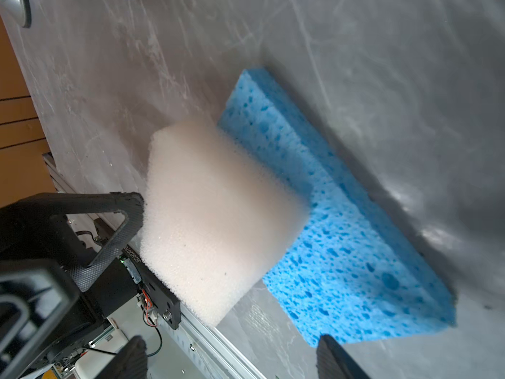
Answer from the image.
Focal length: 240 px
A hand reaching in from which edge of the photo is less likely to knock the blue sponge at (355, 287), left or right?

left

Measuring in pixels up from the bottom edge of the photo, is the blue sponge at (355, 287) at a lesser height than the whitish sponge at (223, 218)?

yes

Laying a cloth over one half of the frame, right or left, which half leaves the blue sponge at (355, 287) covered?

right

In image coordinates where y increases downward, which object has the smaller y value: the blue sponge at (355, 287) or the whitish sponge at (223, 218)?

the whitish sponge

